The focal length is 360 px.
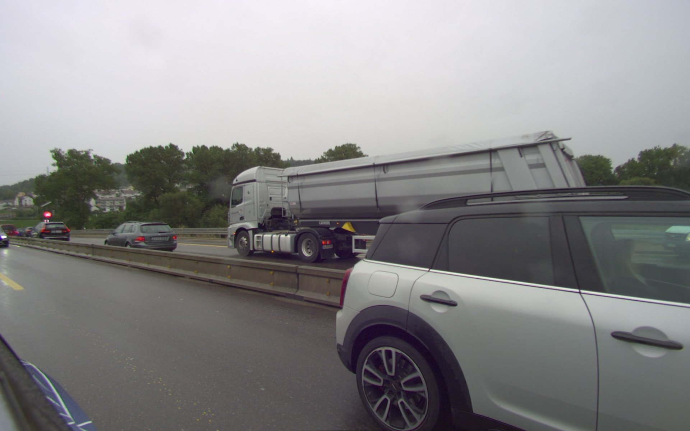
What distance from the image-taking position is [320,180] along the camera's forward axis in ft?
38.7

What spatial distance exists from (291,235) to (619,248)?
1131cm

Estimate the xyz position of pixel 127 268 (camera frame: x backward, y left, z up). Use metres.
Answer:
(-11.56, 6.83, -1.70)

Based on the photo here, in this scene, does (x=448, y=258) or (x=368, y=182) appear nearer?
(x=448, y=258)

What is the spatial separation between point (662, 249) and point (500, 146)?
6.04 m

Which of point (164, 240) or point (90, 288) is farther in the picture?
point (164, 240)

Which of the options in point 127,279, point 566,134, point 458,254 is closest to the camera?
point 458,254

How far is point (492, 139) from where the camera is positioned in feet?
27.1

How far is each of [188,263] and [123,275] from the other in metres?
2.42

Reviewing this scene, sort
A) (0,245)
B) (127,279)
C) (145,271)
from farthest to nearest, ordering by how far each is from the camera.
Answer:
1. (0,245)
2. (145,271)
3. (127,279)

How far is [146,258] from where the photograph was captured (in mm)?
10913

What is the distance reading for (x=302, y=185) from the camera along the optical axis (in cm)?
1225

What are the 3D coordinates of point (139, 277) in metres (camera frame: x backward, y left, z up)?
(-9.40, 5.24, -1.62)

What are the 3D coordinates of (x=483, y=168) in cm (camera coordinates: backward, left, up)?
(-861, -346, 107)

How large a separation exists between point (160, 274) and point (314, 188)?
17.1ft

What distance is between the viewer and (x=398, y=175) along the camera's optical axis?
9.90 meters

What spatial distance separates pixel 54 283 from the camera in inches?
349

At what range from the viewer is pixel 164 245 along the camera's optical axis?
1383 centimetres

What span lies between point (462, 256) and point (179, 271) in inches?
318

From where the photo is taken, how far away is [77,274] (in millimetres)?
10292

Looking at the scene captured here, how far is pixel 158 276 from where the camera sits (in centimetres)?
987

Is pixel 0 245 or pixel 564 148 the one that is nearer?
pixel 564 148

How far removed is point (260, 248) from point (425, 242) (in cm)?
1204
